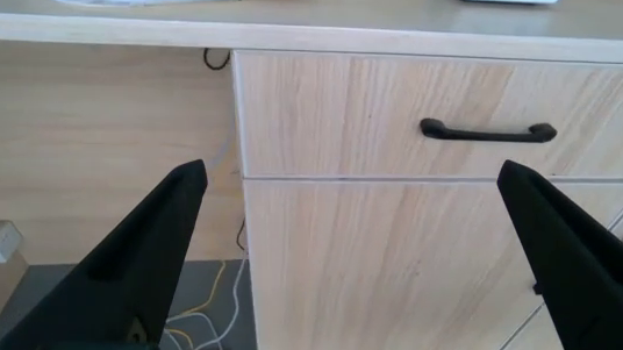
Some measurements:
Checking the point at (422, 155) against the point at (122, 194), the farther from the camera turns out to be the point at (122, 194).
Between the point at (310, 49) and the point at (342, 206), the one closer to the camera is the point at (310, 49).
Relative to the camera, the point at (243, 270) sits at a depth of 1.207 m.
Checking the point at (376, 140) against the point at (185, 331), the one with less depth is the point at (376, 140).
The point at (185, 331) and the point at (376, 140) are 0.962 m apart.
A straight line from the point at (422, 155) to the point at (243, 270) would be 0.957 m long.
